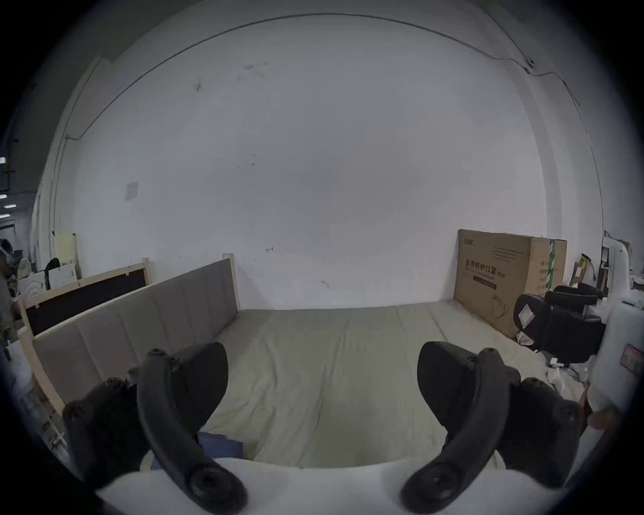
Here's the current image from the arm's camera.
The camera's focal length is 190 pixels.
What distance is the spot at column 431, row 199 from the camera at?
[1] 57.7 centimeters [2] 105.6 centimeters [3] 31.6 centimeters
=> [2]
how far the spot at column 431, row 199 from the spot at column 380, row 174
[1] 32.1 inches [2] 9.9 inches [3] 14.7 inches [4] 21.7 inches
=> [3]
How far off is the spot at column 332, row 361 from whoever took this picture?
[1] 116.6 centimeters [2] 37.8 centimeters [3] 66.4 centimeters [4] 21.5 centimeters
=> [3]
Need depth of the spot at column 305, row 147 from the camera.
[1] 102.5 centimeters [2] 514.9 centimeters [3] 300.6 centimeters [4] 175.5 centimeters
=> [1]
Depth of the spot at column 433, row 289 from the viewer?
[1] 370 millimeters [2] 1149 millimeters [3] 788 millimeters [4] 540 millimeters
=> [2]
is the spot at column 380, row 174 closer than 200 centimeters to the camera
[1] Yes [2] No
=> [1]
